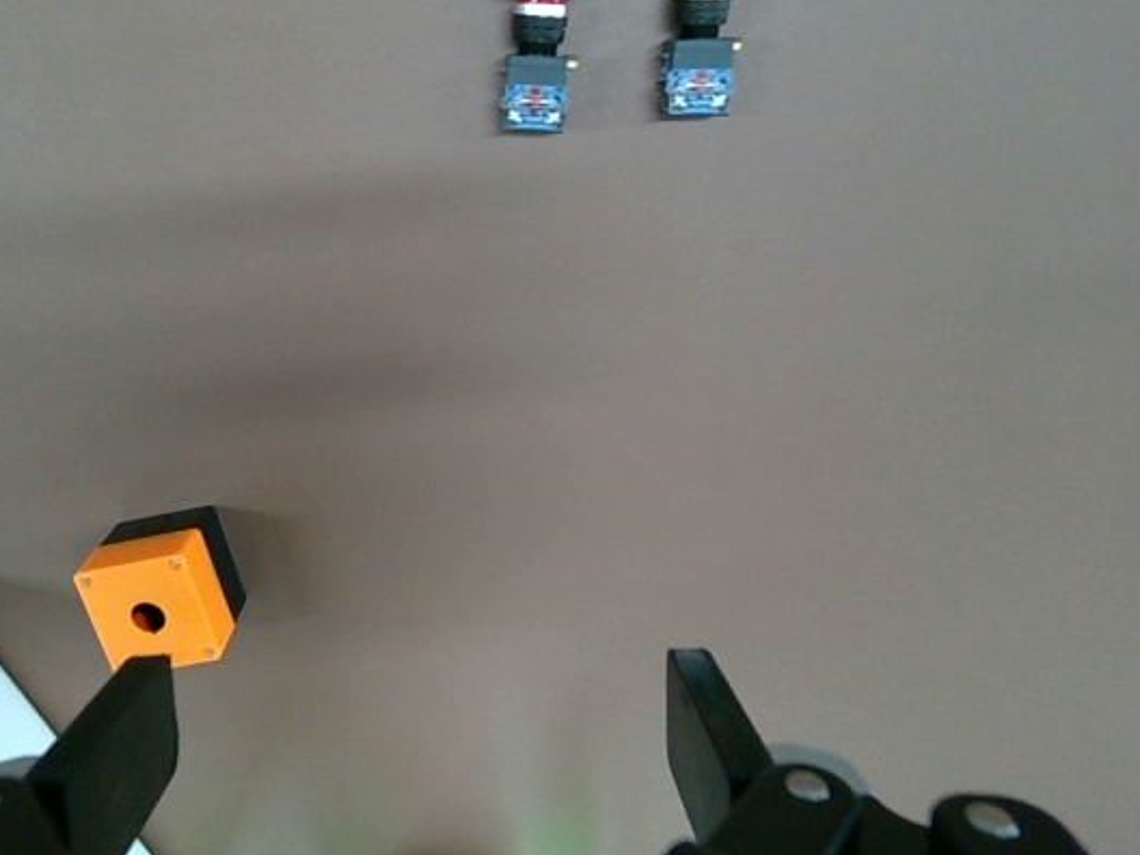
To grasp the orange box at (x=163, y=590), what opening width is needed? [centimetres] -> 9.4 cm.
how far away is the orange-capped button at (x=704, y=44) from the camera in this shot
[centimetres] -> 43.8 cm.
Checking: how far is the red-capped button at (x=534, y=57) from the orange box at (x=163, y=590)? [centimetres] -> 37.9 cm.
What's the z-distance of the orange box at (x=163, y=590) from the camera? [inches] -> 20.0 in.
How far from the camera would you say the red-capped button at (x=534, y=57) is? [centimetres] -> 44.1 cm.
